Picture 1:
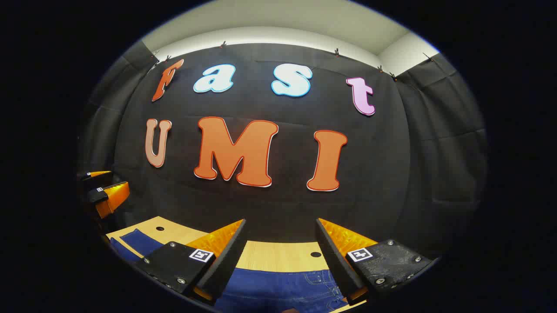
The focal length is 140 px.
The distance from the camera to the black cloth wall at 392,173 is 0.674 meters.
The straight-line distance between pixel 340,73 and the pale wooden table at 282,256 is 1.196 meters.
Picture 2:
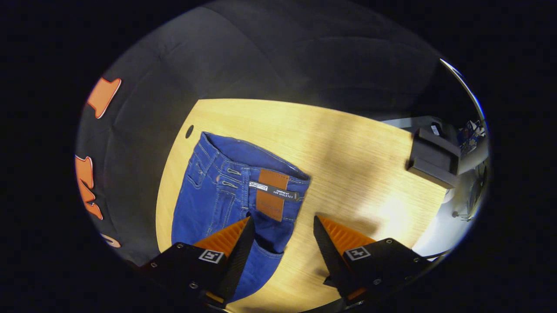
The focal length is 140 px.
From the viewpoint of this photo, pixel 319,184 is 0.167 meters away.
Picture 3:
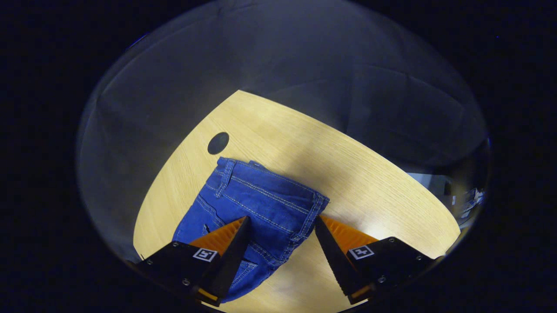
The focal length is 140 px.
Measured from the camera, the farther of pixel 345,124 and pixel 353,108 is pixel 345,124.
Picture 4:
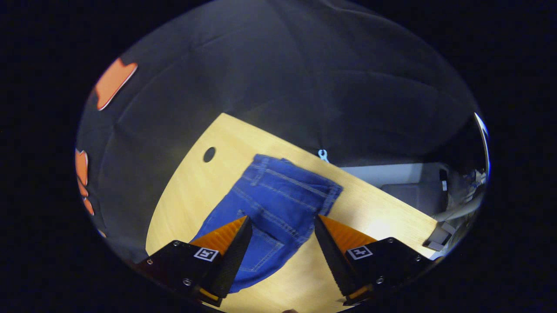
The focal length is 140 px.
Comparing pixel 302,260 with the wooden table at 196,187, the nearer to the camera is pixel 302,260.
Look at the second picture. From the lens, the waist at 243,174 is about 0.174 meters away.
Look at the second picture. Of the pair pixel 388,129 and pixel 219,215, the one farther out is pixel 219,215.
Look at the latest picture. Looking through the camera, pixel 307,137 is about 0.648 meters away.
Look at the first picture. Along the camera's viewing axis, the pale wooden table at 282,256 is 0.502 meters out.
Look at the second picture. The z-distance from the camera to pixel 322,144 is 0.181 meters.
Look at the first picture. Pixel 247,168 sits 0.587 meters from the camera.
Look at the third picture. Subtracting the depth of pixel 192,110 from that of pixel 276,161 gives -0.085 meters.
